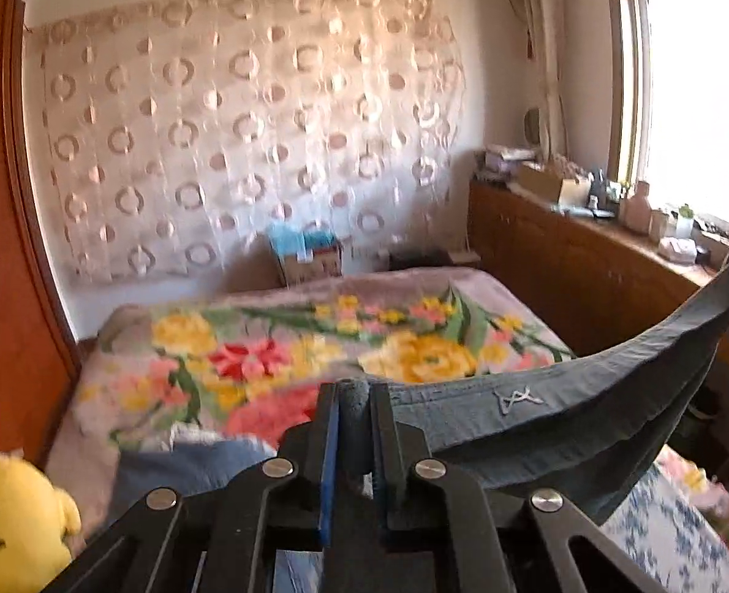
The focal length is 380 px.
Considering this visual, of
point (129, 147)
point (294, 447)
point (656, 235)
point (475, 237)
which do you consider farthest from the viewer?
point (475, 237)

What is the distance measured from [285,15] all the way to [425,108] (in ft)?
2.855

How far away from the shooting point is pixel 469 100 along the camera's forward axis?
1865 mm

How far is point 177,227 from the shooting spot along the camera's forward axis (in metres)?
1.693

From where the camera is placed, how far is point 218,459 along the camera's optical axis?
10.05 inches

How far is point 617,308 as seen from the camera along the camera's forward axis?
1.281 meters

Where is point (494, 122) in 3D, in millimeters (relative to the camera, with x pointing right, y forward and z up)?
(769, 1965, 1023)

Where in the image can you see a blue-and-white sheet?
(682,553)

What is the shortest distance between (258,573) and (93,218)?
6.665 ft

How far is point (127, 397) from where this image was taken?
0.777m

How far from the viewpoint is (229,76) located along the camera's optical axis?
4.815 feet

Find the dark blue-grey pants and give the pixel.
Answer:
(566, 413)

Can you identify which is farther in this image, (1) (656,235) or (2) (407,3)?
(2) (407,3)

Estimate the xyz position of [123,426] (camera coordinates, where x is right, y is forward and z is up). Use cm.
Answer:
(-53.5, 68.2, -28.8)

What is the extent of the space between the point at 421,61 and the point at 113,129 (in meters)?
1.574

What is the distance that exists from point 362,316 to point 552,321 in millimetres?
1020

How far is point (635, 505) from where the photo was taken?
30.2 cm

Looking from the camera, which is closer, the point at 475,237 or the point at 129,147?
the point at 129,147

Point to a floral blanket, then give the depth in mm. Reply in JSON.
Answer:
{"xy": [302, 345], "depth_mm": 1050}

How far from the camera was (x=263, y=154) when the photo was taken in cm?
170.1
